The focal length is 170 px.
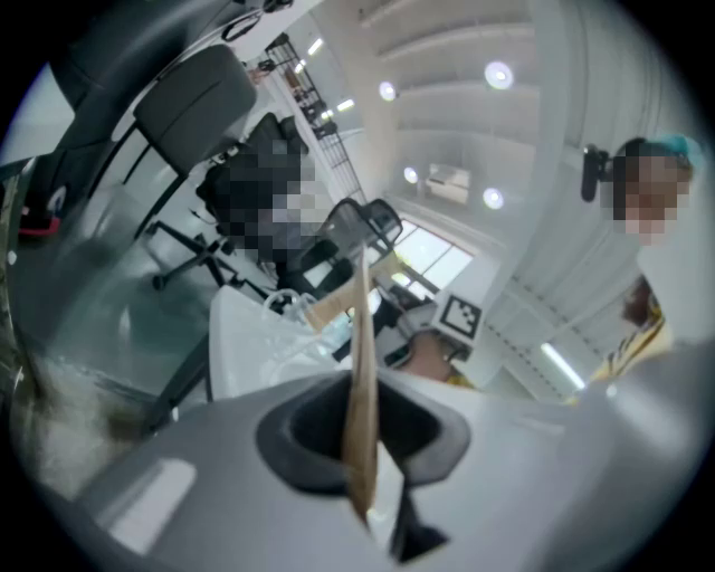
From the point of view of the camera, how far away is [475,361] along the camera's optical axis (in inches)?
125.22

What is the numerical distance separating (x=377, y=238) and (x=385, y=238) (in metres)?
0.052

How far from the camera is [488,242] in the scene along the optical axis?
4.067 metres

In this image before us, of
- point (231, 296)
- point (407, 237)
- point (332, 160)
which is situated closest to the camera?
point (231, 296)

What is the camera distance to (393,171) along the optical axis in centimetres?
560.6

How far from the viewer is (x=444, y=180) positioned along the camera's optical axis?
3933mm

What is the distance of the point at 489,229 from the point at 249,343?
5723 millimetres

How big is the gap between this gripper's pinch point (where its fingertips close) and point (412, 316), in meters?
0.115

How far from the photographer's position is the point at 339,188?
5263 millimetres

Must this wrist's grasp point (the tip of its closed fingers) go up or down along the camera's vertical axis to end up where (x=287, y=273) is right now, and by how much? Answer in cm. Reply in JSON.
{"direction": "up", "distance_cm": 12.4}

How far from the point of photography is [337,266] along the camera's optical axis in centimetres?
99.7

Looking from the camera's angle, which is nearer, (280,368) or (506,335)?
(280,368)

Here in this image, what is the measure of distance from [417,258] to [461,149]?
11.468 ft

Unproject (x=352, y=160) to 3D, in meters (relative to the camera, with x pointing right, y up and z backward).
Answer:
(-0.215, 4.158, -4.822)

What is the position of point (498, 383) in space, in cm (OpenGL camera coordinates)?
(307.8, -217.0, -275.1)

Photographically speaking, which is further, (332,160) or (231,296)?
(332,160)

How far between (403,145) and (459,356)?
687.7 centimetres

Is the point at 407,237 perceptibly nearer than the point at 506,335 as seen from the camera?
No

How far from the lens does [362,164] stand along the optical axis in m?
5.054

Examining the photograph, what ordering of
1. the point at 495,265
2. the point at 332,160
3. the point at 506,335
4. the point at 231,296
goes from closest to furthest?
the point at 231,296, the point at 506,335, the point at 495,265, the point at 332,160

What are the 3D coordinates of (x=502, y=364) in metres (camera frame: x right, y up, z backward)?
(3.205, -1.780, -2.884)

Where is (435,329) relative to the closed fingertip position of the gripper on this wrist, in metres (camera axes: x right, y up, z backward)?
(0.084, 0.000, -0.081)

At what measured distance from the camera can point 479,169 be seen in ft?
10.979

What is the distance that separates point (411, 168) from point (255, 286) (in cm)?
624.2

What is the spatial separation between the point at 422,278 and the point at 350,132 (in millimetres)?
5144

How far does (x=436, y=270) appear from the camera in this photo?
4.845 m

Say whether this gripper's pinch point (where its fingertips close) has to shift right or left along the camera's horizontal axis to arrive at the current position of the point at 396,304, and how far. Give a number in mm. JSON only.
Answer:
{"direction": "right", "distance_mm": 47}
